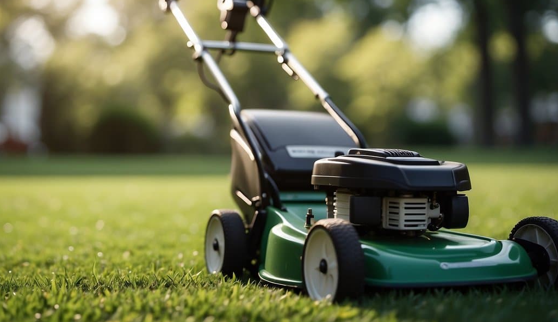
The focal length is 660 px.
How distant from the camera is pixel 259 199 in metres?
3.89

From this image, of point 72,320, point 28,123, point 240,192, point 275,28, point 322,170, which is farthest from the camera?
point 28,123

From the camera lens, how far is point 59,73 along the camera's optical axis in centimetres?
2558

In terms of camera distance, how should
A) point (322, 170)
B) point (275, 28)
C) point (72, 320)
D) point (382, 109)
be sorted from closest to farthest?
1. point (72, 320)
2. point (322, 170)
3. point (382, 109)
4. point (275, 28)

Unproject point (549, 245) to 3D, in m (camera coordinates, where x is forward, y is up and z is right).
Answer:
(3.32, -0.41, 1.32)

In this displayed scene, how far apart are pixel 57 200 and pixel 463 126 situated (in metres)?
56.1

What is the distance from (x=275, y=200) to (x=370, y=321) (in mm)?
1309

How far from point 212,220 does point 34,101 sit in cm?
5729

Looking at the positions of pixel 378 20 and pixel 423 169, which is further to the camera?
pixel 378 20

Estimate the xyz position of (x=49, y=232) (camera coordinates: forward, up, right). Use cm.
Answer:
(595, -65, -209)

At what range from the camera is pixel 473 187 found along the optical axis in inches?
392

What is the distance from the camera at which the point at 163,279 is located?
3.62 meters

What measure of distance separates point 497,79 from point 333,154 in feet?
123

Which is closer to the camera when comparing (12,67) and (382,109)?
(382,109)

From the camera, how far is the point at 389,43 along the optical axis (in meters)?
26.8

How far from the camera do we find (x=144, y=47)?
3188 centimetres

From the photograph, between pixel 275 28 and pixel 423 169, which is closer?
pixel 423 169

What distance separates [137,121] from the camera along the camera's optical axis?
978 inches

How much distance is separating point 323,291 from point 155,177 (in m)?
11.1

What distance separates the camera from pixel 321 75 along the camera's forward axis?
29.0 meters

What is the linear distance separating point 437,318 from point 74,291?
1.64 m

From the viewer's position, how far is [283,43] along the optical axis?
15.2 feet

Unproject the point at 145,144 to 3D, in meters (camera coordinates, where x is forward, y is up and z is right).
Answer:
(25.37, 0.63, -5.15)
